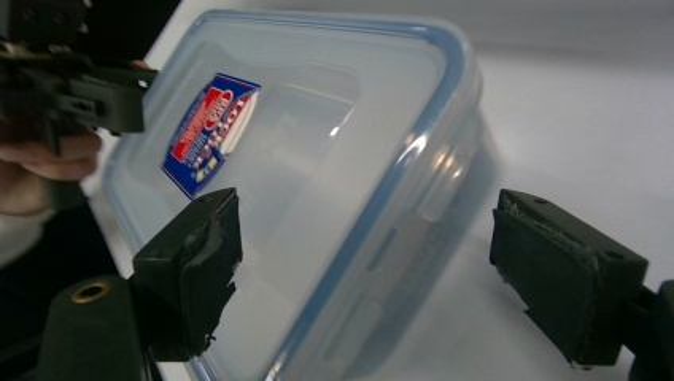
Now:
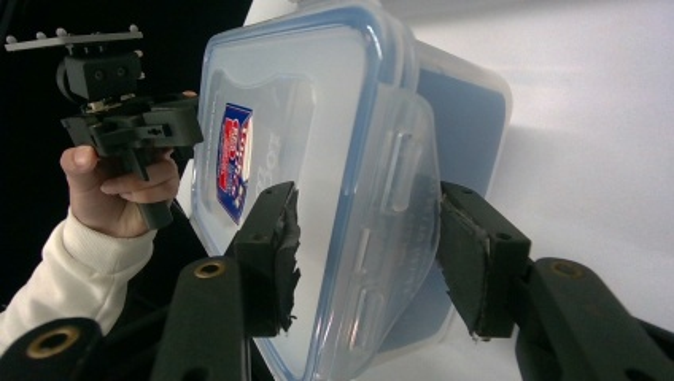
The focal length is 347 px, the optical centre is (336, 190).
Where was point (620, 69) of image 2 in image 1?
[571, 136]
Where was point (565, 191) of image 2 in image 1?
hidden
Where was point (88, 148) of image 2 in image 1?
out of view
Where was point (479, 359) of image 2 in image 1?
out of view
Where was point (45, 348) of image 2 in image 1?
on the gripper
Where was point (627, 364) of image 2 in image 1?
on the gripper
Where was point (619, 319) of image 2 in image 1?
on the gripper
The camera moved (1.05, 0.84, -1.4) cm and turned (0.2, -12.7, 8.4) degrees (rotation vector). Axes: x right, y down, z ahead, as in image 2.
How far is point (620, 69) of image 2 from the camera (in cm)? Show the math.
Same point in image 1: (571, 136)
Lens distortion: small
With the camera's turn undone = (571, 136) rotated by (-0.2, 12.7, -8.4) degrees = (691, 79)
Shift in x = 691 - 620 = 71 px
Pixels from centre = 691 - 336 = 355 px
Depth = (focal length × move right - pixels from centre × move ahead) / shift = (347 × 1.05 - 355 × (-1.4)) / 71 = (364.35 - (-497)) / 71 = 861.35 / 71 = 12.1 cm
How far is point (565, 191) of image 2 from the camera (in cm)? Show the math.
Same point in image 1: hidden, so can't triangulate
Depth ≈ 12.6 cm
